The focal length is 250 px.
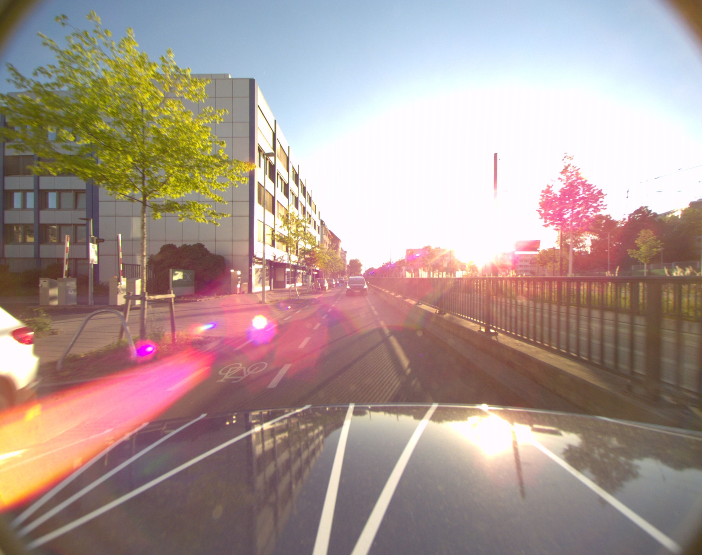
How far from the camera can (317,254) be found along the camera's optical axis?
2522 centimetres

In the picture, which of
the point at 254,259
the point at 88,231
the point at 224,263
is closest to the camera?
the point at 224,263

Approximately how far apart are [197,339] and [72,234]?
3013cm

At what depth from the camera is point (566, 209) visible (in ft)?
33.2

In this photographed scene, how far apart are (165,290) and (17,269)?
22615 mm

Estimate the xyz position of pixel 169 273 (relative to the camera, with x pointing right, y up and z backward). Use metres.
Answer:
(-11.87, 0.43, -16.04)

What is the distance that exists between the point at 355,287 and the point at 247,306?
926 centimetres

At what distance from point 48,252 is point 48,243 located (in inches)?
41.3

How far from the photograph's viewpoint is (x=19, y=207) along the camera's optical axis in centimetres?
2506

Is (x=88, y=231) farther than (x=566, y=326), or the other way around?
(x=88, y=231)

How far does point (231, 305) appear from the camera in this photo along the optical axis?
13.6 m

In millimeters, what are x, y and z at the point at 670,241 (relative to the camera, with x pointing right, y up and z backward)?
(62330, 7634, -48345)

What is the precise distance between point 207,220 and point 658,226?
3120 inches

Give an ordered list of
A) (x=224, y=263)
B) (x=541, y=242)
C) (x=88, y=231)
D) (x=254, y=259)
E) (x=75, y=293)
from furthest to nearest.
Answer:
(x=88, y=231), (x=254, y=259), (x=224, y=263), (x=541, y=242), (x=75, y=293)

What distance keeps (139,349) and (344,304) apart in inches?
435

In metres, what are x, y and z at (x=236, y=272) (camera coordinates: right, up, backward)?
(-9.67, 0.68, -20.59)

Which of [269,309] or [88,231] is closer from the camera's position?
[269,309]

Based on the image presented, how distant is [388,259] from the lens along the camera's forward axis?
70524 mm

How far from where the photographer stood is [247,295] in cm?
1902

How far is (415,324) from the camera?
7666 millimetres

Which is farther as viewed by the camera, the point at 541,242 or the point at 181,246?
the point at 181,246

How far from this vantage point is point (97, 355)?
5.05m

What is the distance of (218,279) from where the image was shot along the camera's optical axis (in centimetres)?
1827
